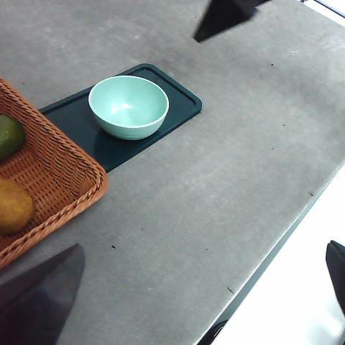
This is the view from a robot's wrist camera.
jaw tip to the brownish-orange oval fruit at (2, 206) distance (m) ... 0.34
